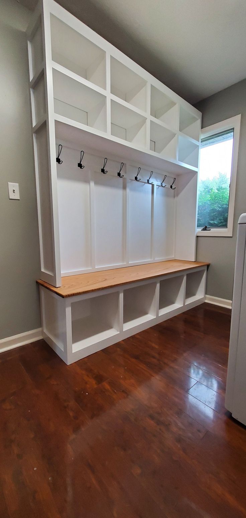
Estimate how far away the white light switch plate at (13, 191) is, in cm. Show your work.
Endpoints: (13, 182), (14, 200)
True span ≈ 12.6 cm
Span in pixels = √((14 - 13)² + (200 - 182)²) = 18 px
Focal length ≈ 200 px
Distance from the camera = focal length × true span / span in pixels = 200 × 12.6 / 18 = 140.0 cm
